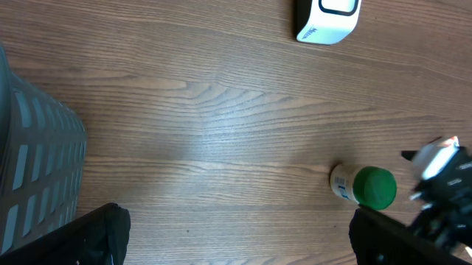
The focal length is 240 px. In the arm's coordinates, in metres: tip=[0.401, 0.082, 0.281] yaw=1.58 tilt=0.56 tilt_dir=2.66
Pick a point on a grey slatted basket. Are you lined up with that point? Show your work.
Grey slatted basket: at (43, 136)
Spot straight below the gripper: (182, 159)
Gap right in the image ≈ -0.114 m
Gap up in the image ≈ 0.031 m
Image right, in the arm's axes = (cos(yaw), sin(yaw)) = (cos(1.58), sin(1.58)) = (-0.009, 1.000)
Image up, in the arm's axes = (-sin(yaw), cos(yaw)) = (-1.000, -0.009)
Move = gap right · image right + gap up · image up = -0.114 · (-0.009, 1.000) + 0.031 · (-1.000, -0.009) = (-0.030, -0.114) m
Target = tip + move = (0.401, 0.082) + (-0.030, -0.114) = (0.371, -0.032) m
Length of the move = √((-0.030)² + (-0.114)²) = 0.118 m
Lined up (within 0.02 m)? 0.118 ≥ 0.02, so no
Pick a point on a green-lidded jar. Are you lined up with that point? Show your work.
Green-lidded jar: at (363, 184)
Spot straight below the gripper: (182, 159)
Gap right in the image ≈ 0.250 m
Gap up in the image ≈ -0.031 m
Image right, in the arm's axes = (cos(yaw), sin(yaw)) = (cos(1.58), sin(1.58)) = (-0.009, 1.000)
Image up, in the arm's axes = (-sin(yaw), cos(yaw)) = (-1.000, -0.009)
Move = gap right · image right + gap up · image up = 0.250 · (-0.009, 1.000) + (-0.031) · (-1.000, -0.009) = (0.029, 0.250) m
Target = tip + move = (0.401, 0.082) + (0.029, 0.250) = (0.430, 0.332) m
Length of the move = √(0.029² + 0.250²) = 0.252 m
Lined up (within 0.02 m)? 0.252 ≥ 0.02, so no
